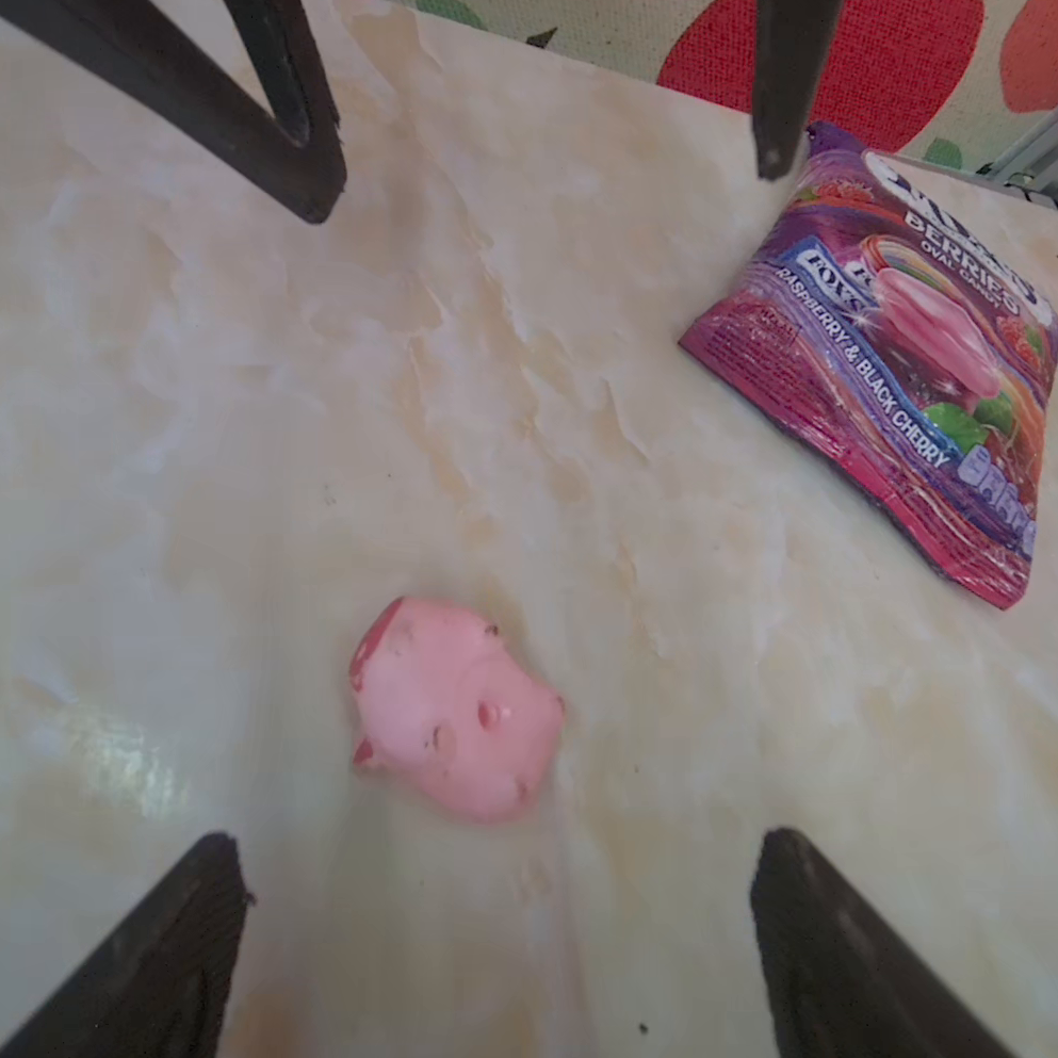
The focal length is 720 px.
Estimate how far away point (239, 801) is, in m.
0.138
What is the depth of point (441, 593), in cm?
17.0
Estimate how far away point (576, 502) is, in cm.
19.6
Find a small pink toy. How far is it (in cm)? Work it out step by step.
Pixel: (462, 723)
Edges: (351, 659), (552, 755)
Apparent span = √((552 - 351)² + (755 - 659)²) = 223 px
Real span ≈ 4.3 cm
Distance = focal length × real span / apparent span = 720 × 4.3 / 223 = 13.9 cm
